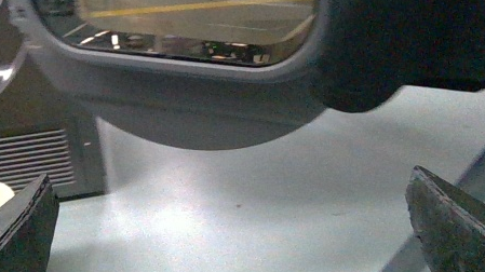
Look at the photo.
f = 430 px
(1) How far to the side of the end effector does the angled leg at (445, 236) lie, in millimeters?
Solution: right 44 mm
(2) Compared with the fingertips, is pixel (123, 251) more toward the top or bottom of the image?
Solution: bottom
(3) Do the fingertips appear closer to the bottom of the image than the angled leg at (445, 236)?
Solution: no
